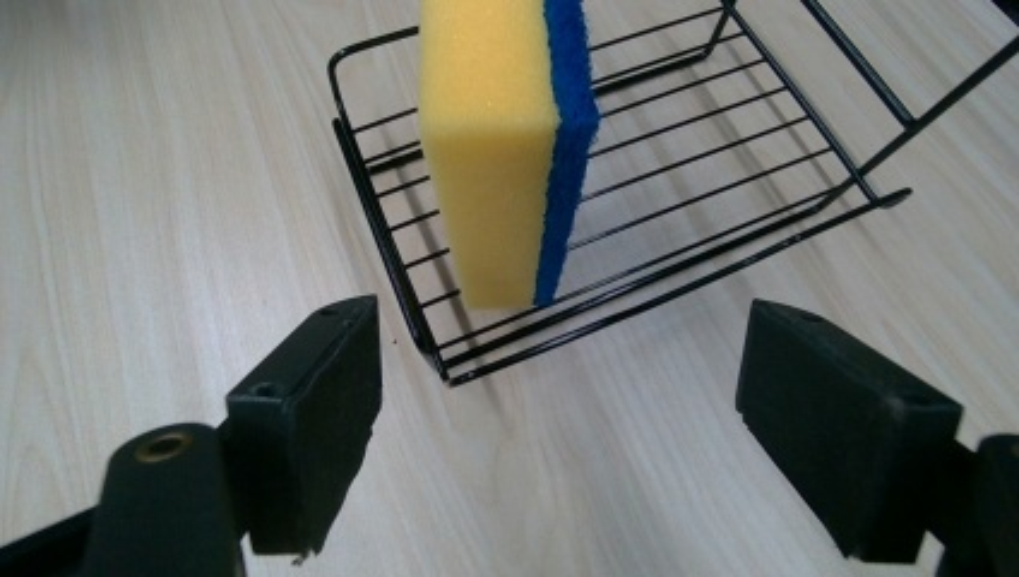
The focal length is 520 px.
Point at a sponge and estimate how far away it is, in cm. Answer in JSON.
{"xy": [508, 111], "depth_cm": 9.6}
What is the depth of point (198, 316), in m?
0.234
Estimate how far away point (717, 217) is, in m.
0.254
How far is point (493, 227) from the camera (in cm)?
13.2
